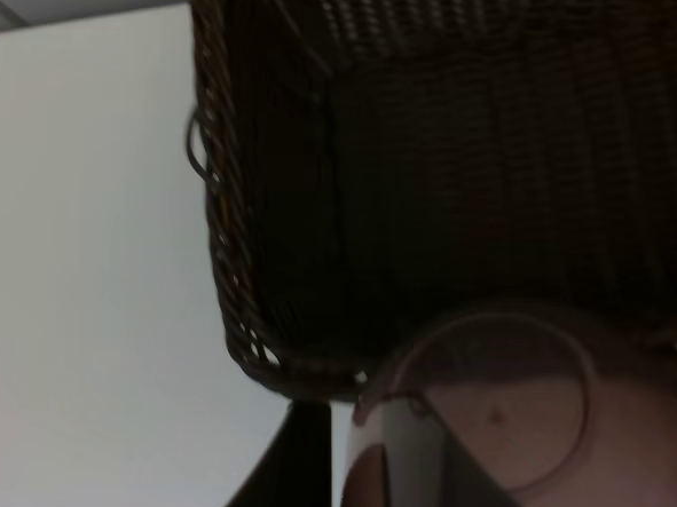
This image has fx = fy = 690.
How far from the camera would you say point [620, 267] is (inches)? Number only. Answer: 12.4
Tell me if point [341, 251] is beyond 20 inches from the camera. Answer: No
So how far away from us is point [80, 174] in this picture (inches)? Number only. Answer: 14.8
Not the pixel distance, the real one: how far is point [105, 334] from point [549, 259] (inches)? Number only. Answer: 8.9
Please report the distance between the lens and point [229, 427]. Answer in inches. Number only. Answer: 13.6
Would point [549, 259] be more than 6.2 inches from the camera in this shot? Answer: Yes
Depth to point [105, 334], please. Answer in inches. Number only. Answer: 14.3
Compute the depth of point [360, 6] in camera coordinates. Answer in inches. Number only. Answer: 12.8
